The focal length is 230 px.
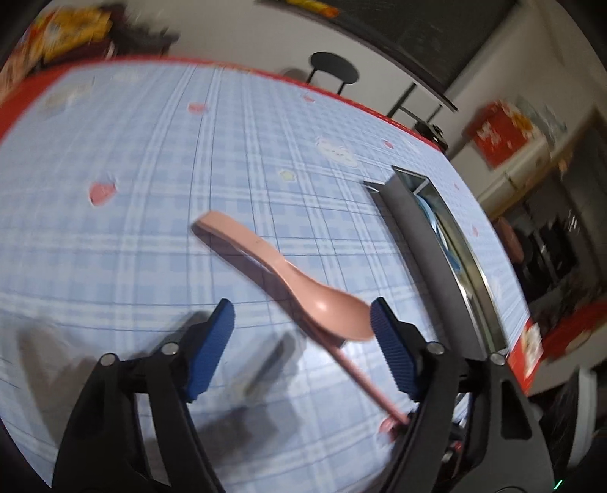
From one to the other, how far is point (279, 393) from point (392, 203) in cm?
24.1

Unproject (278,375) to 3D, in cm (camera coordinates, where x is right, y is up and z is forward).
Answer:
(-1.5, -8.1, 12.7)

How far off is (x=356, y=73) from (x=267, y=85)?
0.779 meters

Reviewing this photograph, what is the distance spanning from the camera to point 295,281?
0.151 metres

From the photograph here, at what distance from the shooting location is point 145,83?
21.9 cm

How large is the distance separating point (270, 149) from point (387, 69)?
52.16 inches

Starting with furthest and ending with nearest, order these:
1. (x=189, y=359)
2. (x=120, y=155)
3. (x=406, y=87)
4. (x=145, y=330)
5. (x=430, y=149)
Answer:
(x=406, y=87), (x=430, y=149), (x=120, y=155), (x=145, y=330), (x=189, y=359)

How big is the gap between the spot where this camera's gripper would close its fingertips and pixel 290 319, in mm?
27

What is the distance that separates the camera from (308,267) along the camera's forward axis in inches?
7.09

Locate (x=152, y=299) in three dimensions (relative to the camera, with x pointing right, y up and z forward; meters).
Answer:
(-0.091, -0.034, 0.117)

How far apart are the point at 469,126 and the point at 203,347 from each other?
2.286 meters

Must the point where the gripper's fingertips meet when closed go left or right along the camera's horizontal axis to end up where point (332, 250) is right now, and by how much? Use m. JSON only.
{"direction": "right", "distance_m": 0.025}

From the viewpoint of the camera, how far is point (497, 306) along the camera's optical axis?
12.12 inches

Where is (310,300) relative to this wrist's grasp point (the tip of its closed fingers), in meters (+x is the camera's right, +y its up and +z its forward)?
(0.005, -0.003, 0.021)

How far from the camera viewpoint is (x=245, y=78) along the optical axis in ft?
1.089

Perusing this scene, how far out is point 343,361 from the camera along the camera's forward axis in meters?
0.149

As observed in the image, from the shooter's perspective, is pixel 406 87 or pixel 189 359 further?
pixel 406 87

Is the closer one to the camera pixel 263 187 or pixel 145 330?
pixel 145 330

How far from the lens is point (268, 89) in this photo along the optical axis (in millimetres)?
336

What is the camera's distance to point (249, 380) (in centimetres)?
11.8

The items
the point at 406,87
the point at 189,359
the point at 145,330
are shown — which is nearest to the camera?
the point at 189,359

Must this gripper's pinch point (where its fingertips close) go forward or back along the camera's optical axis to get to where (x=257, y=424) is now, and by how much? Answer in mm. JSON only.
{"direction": "back", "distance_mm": 27}

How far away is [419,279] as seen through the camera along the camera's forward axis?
23.4 centimetres

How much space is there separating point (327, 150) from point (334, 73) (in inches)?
34.83

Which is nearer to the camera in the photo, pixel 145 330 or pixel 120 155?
pixel 145 330

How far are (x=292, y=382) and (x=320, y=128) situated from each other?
325 millimetres

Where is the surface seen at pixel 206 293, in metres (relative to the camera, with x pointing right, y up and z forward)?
(-0.060, -0.031, 0.135)
